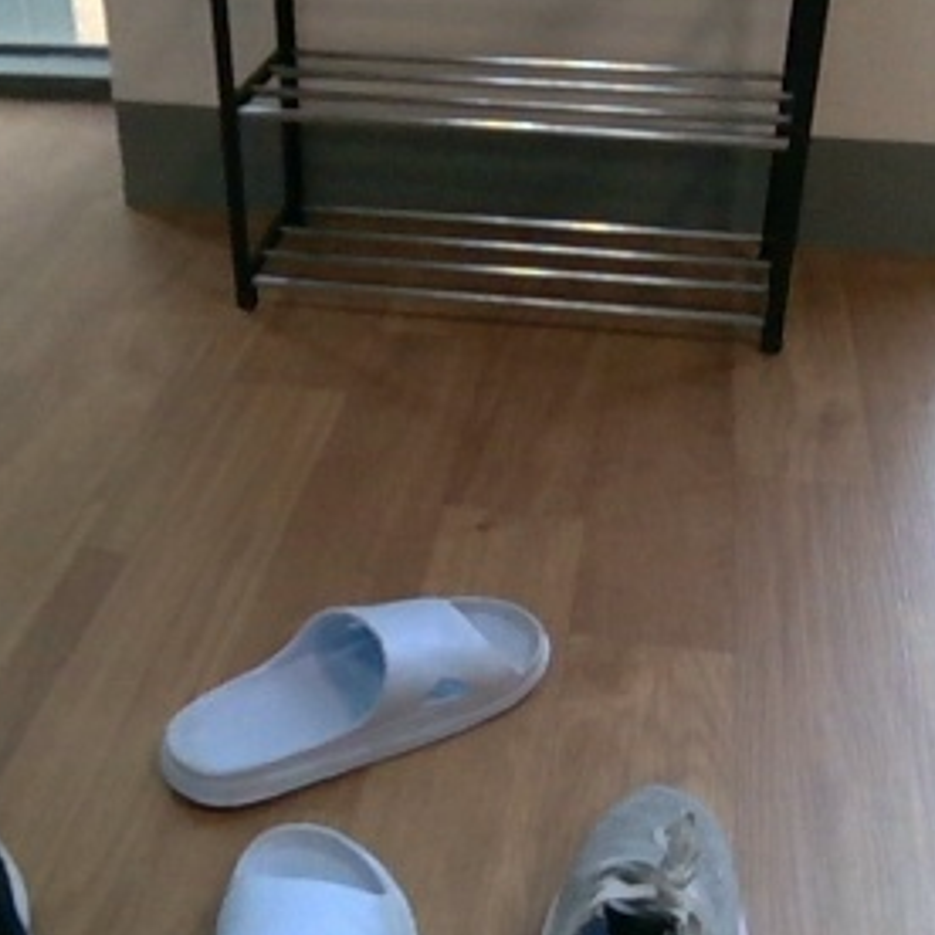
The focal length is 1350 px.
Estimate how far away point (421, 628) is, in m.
0.799
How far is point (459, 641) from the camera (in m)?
0.804
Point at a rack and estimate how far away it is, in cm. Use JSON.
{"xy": [580, 265], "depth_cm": 137.4}
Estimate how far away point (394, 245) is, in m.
1.409
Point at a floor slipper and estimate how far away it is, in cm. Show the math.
Pixel: (370, 686)
Edges: (163, 750), (538, 622)
Size in pixels = sqrt((538 - 163)^2 + (750 - 622)^2) = 396 px
Actual size: about 24.1 cm
Depth = focal length * actual size / size in pixels = 1350 * 24.1 / 396 = 82.2 cm
